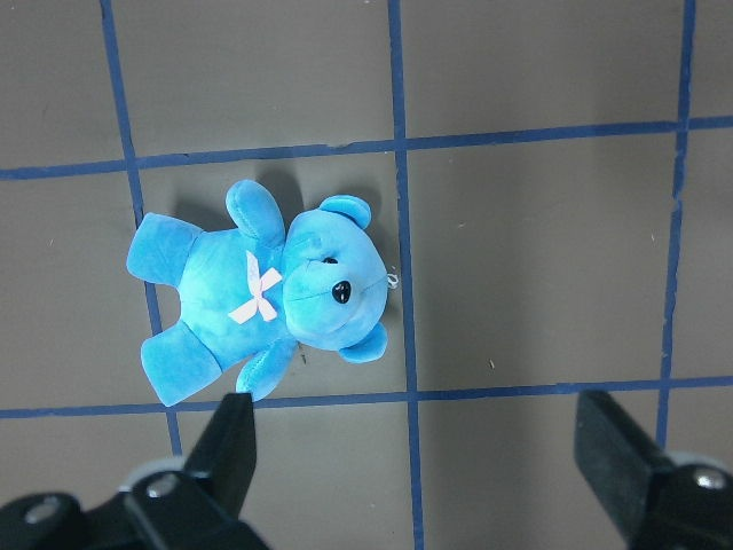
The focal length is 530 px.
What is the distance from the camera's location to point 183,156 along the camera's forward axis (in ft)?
1.53

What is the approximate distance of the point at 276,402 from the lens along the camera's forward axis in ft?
1.66

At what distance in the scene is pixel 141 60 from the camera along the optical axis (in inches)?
17.91

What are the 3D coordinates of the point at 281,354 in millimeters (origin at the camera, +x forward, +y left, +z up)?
(441, 75, -67)

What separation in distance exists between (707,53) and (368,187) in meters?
0.31

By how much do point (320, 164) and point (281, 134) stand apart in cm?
4.2

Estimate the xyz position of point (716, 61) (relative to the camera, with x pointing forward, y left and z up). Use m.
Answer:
(0.446, -0.292, 0.180)

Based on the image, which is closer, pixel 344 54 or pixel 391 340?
pixel 344 54

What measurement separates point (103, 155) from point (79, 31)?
10.5 centimetres

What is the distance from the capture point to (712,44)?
17.48 inches

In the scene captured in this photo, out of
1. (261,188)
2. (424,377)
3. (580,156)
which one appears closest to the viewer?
(261,188)

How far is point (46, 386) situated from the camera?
1.671ft

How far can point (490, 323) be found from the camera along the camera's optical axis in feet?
1.59

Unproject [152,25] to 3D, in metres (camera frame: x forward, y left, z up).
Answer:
(0.450, 0.186, 0.211)

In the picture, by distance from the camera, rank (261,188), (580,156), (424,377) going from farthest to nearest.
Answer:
(424,377) > (580,156) > (261,188)

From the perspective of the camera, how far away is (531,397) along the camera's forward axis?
49.6 cm

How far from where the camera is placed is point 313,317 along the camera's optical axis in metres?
0.40

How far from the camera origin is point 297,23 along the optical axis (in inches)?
17.55

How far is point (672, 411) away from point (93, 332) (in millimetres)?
549

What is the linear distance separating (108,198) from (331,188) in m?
0.20

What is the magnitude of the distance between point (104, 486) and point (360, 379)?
0.917 ft

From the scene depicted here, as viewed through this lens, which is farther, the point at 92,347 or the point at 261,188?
the point at 92,347

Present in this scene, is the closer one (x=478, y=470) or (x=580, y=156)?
(x=580, y=156)
